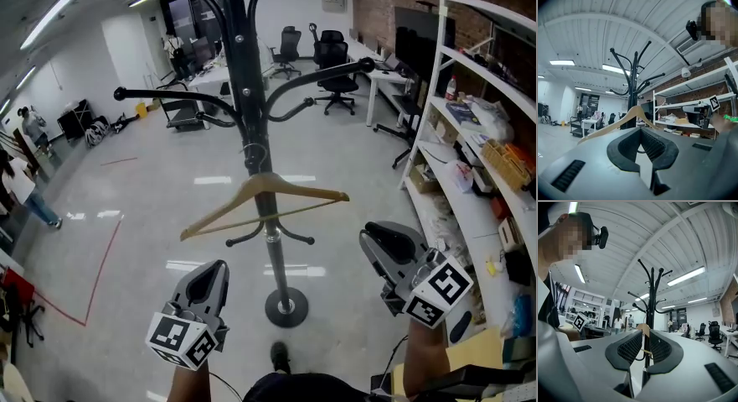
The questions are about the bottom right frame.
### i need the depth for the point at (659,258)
approximately 4.4 ft

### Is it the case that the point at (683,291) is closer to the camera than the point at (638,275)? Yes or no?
no

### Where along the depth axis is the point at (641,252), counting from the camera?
approximately 3.6 ft

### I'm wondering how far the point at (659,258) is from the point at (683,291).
approximately 7.8 ft

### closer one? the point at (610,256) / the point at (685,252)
the point at (685,252)

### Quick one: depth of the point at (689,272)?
approximately 3.6 ft

